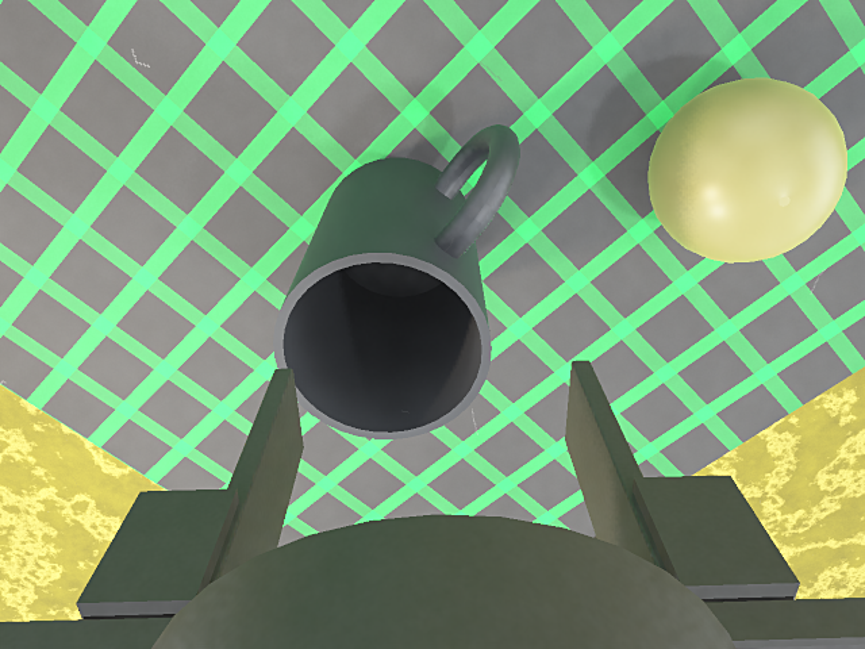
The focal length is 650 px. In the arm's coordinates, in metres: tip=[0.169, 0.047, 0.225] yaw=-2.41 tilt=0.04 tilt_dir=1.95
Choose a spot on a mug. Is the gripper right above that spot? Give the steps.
Mug: at (389, 317)
Where the gripper would land: (432, 178)
Offset right in the image ≈ -0.020 m
Offset up in the image ≈ -0.055 m
Image right, in the arm's axes = (cos(yaw), sin(yaw)) = (cos(-2.41), sin(-2.41)) = (-0.744, -0.668)
Image up, in the arm's axes = (-sin(yaw), cos(yaw)) = (0.668, -0.744)
Move = offset right × image right + offset up × image up = -0.020 × (-0.744, -0.668) + (-0.055) × (0.668, -0.744) = (-0.022, 0.054) m
New position = tip + move = (0.169, 0.047) + (-0.022, 0.054) = (0.147, 0.101) m
Length of the move = √((-0.022)² + 0.054²) = 0.058 m
Lined up (within 0.02 m)? 0.058 ≥ 0.02, so no
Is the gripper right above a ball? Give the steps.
Ball: at (748, 171)
Where the gripper would land: (432, 178)
Offset right in the image ≈ 0.104 m
Offset up in the image ≈ 0.017 m
Image right, in the arm's axes = (cos(yaw), sin(yaw)) = (cos(-2.41), sin(-2.41)) = (-0.744, -0.668)
Image up, in the arm's axes = (-sin(yaw), cos(yaw)) = (0.668, -0.744)
Move = offset right × image right + offset up × image up = 0.104 × (-0.744, -0.668) + 0.017 × (0.668, -0.744) = (-0.066, -0.082) m
New position = tip + move = (0.169, 0.047) + (-0.066, -0.082) = (0.103, -0.035) m
Length of the move = √((-0.066)² + (-0.082)²) = 0.105 m
Lined up (within 0.02 m)? 0.105 ≥ 0.02, so no
